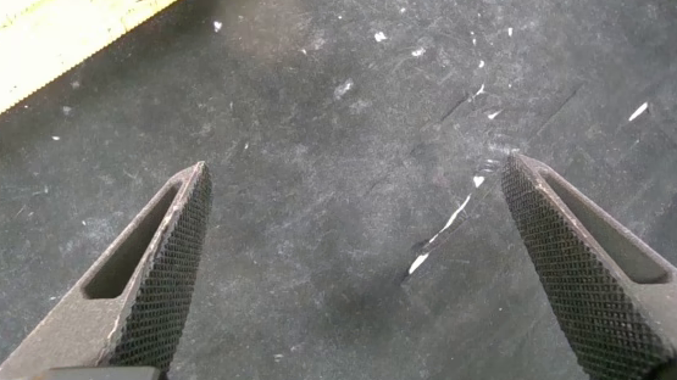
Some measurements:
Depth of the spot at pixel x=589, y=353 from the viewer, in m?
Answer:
It's 0.086 m away.
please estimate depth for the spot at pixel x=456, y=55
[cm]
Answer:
Roughly 28.1 cm from the viewpoint.
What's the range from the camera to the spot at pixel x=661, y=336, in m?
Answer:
Approximately 0.067 m.
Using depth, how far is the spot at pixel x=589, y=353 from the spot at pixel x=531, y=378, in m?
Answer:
My estimate is 0.224 m.
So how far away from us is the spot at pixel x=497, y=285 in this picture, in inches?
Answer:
Somewhere near 10.7 in.
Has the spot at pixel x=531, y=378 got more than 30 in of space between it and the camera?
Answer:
nope
